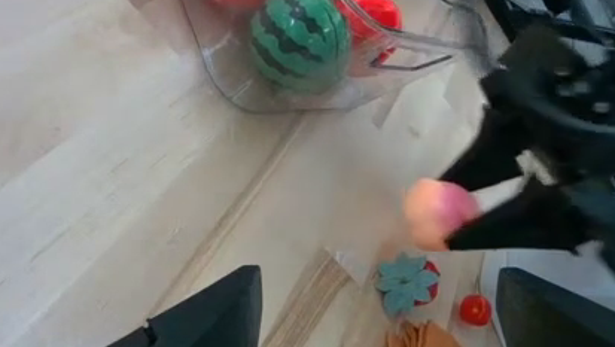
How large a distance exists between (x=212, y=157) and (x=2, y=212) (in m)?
0.090

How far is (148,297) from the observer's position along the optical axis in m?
0.197

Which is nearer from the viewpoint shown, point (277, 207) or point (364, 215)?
point (277, 207)

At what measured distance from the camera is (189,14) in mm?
251

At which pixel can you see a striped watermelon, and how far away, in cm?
[301, 32], 26.0 cm

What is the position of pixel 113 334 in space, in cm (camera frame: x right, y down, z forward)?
(-7.3, 6.1, 18.4)

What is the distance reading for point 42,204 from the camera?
182 millimetres

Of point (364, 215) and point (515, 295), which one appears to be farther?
point (364, 215)

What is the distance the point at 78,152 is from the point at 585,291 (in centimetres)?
35.3

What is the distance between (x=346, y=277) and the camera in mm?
271

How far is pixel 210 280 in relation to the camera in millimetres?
216

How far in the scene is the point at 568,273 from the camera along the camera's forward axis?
1.187 ft

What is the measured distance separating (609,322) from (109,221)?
0.579 ft

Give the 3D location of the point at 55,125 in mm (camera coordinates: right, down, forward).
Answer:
(-97, -18, 193)

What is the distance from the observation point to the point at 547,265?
0.374m

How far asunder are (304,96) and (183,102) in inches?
3.18

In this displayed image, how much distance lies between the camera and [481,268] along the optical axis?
1.209ft

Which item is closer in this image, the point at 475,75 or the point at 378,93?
the point at 378,93
